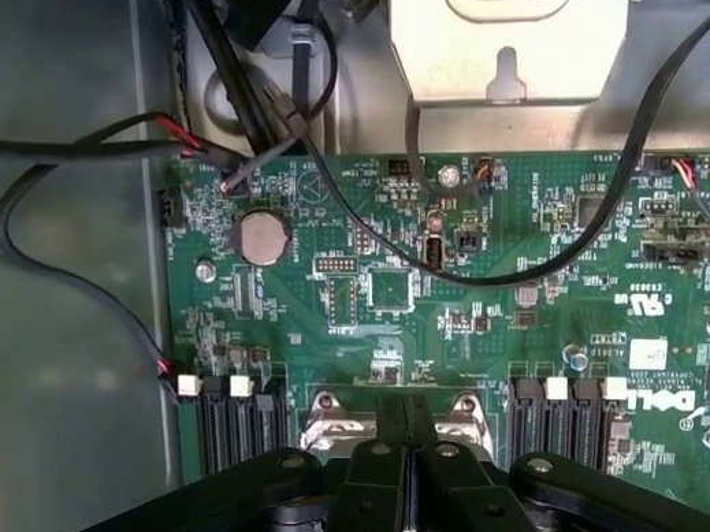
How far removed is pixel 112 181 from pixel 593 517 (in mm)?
168

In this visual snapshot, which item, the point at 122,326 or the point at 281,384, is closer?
the point at 122,326

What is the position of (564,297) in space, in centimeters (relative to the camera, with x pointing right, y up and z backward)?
(7.8, -1.2, -20.0)

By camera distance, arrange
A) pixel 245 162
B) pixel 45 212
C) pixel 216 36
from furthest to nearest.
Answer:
pixel 216 36 → pixel 245 162 → pixel 45 212

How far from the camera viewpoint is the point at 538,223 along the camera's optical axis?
196 millimetres

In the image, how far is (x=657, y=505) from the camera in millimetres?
89

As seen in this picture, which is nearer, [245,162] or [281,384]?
[245,162]

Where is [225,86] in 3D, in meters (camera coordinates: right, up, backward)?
(-0.049, 0.068, -0.205)

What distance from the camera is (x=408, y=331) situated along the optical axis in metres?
0.209

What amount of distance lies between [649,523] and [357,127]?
6.51 inches

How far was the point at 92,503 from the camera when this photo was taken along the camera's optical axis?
0.172m

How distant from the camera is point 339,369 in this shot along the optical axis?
215 millimetres

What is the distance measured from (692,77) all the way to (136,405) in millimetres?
238

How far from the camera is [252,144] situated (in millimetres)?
211

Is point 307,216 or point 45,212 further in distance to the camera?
point 307,216

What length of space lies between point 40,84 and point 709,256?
22.4 centimetres

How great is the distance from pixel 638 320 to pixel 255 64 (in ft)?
0.587

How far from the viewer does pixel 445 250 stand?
0.202m

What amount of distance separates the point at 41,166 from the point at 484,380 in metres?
0.164

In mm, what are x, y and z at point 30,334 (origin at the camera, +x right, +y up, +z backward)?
(-87, -18, -144)

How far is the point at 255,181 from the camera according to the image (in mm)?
206

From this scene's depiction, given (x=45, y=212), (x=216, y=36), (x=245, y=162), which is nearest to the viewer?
(x=45, y=212)

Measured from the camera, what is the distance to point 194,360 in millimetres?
222
